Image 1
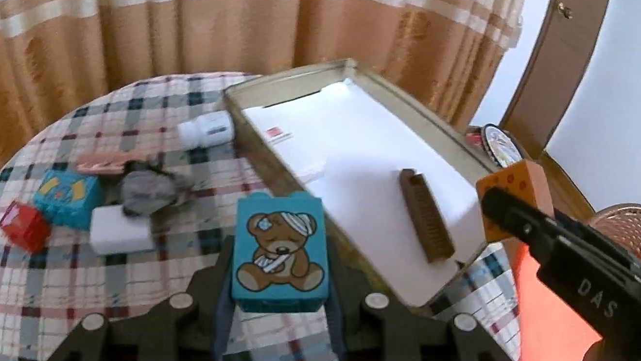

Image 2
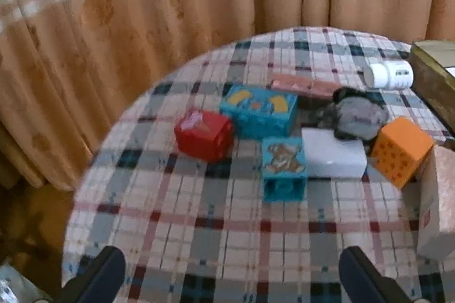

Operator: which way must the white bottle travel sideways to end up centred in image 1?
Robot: right
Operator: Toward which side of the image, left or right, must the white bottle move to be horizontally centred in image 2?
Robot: left
